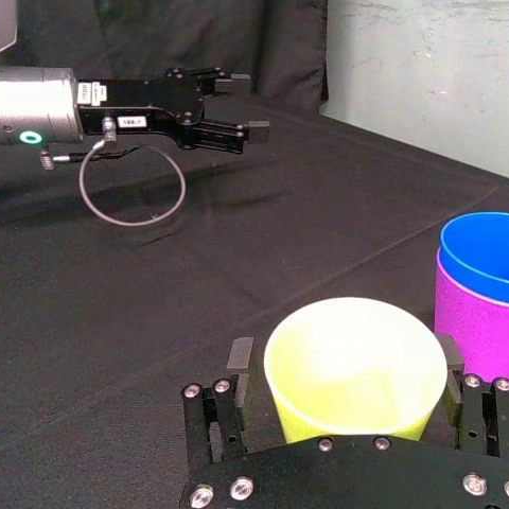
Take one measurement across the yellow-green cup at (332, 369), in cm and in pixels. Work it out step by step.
True span ≈ 6.8 cm
Endpoints: (264, 371), (447, 367)
Apparent span = √((447 - 264)² + (371 - 367)²) = 183 px
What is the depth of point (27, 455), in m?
0.204
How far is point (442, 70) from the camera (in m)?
0.800
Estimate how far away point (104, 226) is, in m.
0.392
